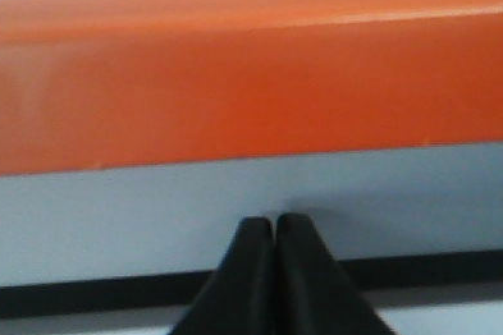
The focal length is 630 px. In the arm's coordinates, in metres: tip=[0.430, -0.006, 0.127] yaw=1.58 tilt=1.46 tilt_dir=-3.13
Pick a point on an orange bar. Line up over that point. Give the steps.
Orange bar: at (288, 67)
Where the gripper would land: (273, 258)
Error right in the image ≈ 0.005 m
Error up in the image ≈ -0.003 m
Image right, in the arm's axes = (cos(yaw), sin(yaw)) = (cos(1.58), sin(1.58)) = (-0.009, 1.000)
Image up, in the arm's axes = (-sin(yaw), cos(yaw)) = (-1.000, -0.009)
Move = error right × image right + error up × image up = 0.005 × (-0.009, 1.000) + (-0.003) × (-1.000, -0.009) = (0.003, 0.005) m
New position = tip + move = (0.430, -0.006) + (0.003, 0.005) = (0.433, -0.001) m
Length of the move = √(0.003² + 0.005²) = 0.006 m
Lined up before moving (within 0.02 m)? 0.006 < 0.02, so yes
